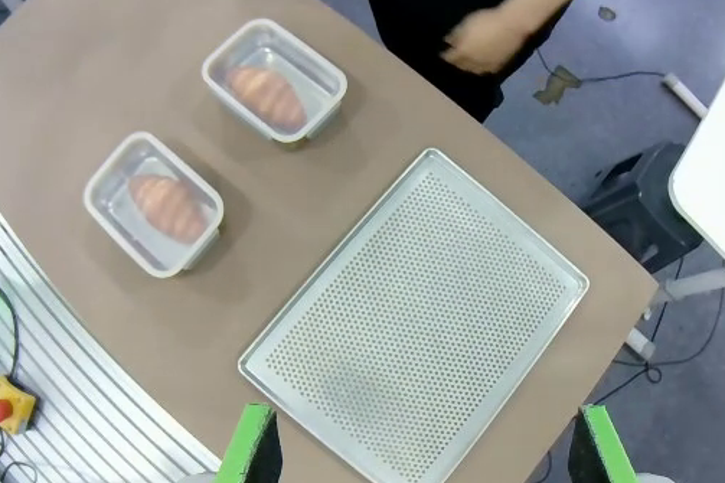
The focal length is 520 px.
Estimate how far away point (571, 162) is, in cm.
177.8
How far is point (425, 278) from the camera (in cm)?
70.2
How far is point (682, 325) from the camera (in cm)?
172.5
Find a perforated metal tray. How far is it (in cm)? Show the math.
Position in the image: (415, 323)
Opposite edges: (322, 443), (517, 216)
Span in the image = √((517 - 322)² + (443 - 216)²) = 299 px
Actual span ≈ 41.2 cm
Distance from the camera = focal length × actual span / span in the image = 520 × 41.2 / 299 = 71.7 cm
